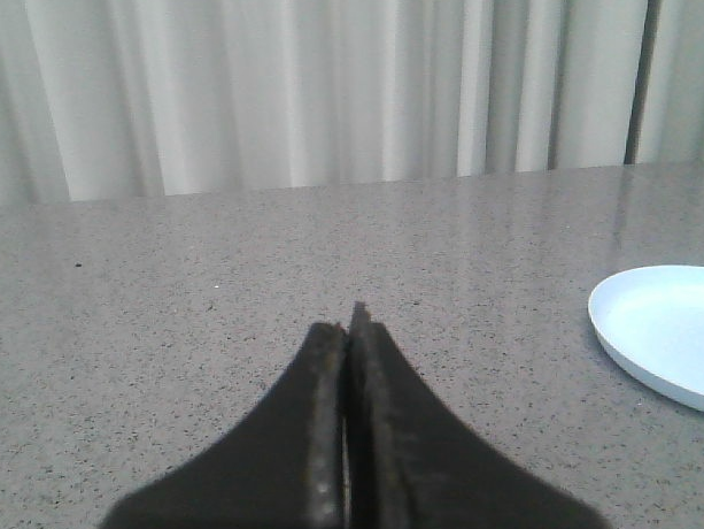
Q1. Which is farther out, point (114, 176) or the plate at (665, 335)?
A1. point (114, 176)

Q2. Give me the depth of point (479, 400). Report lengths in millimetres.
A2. 378mm

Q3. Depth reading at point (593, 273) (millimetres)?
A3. 526mm

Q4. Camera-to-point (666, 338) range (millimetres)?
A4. 425mm

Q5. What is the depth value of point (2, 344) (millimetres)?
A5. 462mm

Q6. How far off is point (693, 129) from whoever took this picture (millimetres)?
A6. 822mm

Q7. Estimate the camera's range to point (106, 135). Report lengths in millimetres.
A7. 742mm

